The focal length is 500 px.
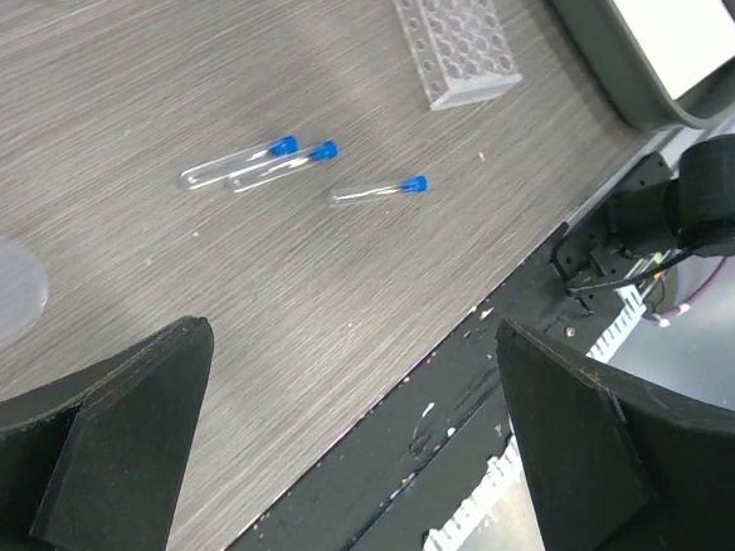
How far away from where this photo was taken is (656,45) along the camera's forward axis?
509mm

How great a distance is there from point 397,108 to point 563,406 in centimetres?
34.1

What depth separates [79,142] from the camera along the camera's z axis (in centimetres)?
30.3

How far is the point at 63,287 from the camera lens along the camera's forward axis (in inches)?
11.42

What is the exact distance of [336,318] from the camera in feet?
1.18

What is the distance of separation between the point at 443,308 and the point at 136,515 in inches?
12.49

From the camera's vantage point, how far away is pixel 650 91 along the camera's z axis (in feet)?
1.51

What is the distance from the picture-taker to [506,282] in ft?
1.40

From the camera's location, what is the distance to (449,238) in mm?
408

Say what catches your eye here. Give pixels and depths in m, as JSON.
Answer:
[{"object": "single", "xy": [378, 190], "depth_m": 0.385}]

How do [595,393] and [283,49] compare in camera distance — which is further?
[283,49]

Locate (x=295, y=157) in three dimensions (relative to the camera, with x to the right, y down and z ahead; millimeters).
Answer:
(-52, -85, 356)

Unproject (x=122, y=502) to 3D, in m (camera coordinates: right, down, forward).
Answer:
(-0.047, 0.044, 0.094)

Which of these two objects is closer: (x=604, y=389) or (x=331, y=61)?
(x=604, y=389)

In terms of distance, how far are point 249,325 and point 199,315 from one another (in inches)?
1.31

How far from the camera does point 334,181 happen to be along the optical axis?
371 millimetres

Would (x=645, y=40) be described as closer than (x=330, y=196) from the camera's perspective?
No

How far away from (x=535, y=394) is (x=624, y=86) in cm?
47.0
